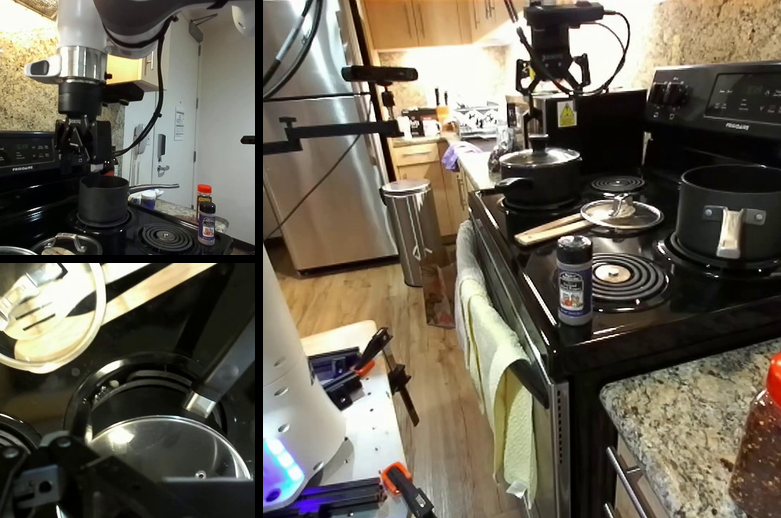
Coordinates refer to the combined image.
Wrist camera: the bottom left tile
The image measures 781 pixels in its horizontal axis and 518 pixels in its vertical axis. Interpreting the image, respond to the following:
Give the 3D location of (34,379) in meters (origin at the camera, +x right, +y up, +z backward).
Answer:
(-0.121, 0.014, -0.384)

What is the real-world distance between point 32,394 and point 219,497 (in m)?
0.337

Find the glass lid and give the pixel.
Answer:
(169, 448)

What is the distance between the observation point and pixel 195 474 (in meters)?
0.330

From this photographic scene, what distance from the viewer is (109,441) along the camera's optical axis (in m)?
0.313

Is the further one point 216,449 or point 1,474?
point 216,449

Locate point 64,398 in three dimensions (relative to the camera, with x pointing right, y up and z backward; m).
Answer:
(-0.084, -0.010, -0.394)

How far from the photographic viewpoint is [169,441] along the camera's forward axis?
12.49 inches

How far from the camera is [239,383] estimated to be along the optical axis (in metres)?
0.392

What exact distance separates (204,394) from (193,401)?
0.045 ft

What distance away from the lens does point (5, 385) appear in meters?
0.385

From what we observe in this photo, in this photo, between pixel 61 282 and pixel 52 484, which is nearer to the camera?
pixel 52 484

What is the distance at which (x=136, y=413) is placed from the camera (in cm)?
31.9

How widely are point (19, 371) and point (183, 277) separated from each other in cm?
23.1

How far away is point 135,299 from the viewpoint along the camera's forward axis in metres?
0.342

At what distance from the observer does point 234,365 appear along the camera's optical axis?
0.286m

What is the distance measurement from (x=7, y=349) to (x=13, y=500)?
30.7 cm

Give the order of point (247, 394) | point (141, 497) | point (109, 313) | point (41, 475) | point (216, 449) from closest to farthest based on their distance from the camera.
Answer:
point (141, 497)
point (41, 475)
point (216, 449)
point (109, 313)
point (247, 394)
